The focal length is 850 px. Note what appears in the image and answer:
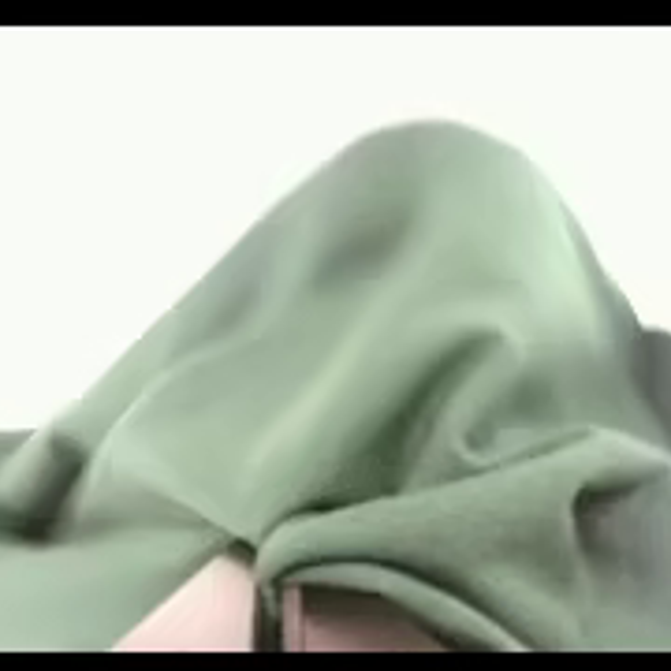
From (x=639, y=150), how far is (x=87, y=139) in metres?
0.302

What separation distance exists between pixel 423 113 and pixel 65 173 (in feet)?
0.724

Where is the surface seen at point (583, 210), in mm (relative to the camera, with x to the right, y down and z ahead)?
(107, -54, 387)

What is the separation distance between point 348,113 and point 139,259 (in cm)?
14.3

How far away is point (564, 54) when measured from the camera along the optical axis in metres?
0.396

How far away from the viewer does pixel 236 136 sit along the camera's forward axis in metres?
0.455

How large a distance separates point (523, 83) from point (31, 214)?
0.964 feet

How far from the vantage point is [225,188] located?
0.460m

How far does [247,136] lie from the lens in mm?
452

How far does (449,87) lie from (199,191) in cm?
14.3

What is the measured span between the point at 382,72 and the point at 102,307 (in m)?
0.203

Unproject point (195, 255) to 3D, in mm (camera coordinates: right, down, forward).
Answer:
(-76, -44, 465)

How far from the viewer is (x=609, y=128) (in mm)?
385

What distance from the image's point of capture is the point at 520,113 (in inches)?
15.79

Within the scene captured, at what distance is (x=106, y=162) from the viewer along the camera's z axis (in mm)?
496

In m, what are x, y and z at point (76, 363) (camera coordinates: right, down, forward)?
(-0.152, 0.016, 0.492)

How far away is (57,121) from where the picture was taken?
20.10 inches

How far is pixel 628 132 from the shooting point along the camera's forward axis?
0.382 meters
